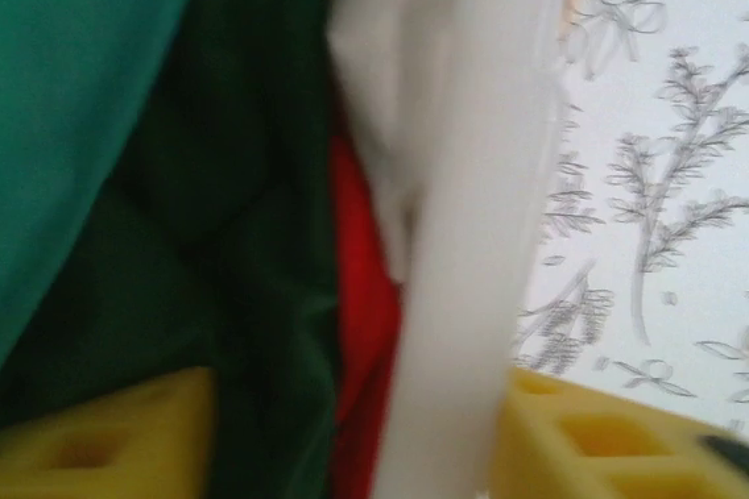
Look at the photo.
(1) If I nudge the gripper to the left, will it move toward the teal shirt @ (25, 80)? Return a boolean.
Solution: true
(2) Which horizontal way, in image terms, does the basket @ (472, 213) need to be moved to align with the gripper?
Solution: left
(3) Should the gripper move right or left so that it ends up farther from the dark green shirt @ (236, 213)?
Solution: right
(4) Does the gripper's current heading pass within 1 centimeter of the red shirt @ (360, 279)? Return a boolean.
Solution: false
